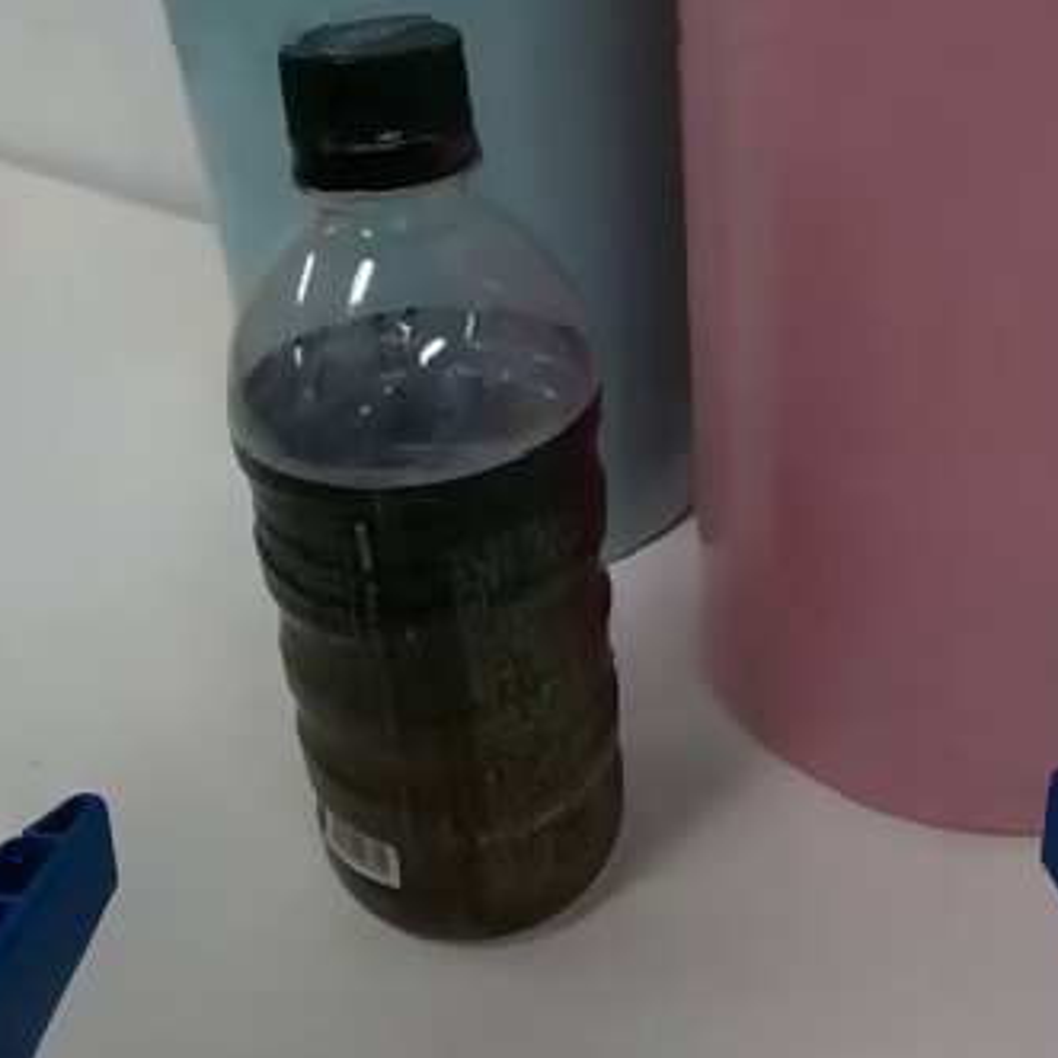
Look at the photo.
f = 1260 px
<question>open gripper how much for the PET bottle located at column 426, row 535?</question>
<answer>6.4 centimetres</answer>
